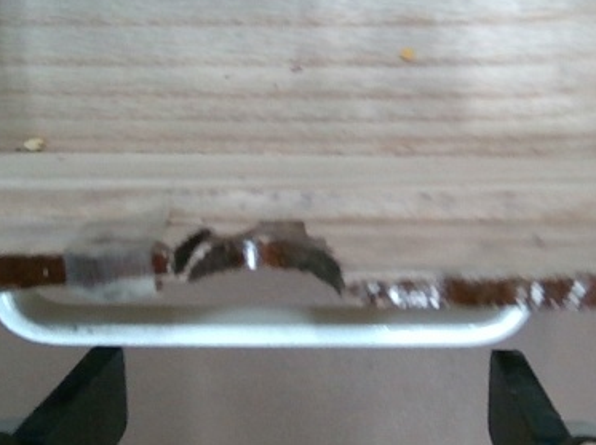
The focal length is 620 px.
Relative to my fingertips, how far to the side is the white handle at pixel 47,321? For the white handle at pixel 47,321: 0.072 meters left.
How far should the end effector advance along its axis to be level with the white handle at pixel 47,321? About 0.007 meters.
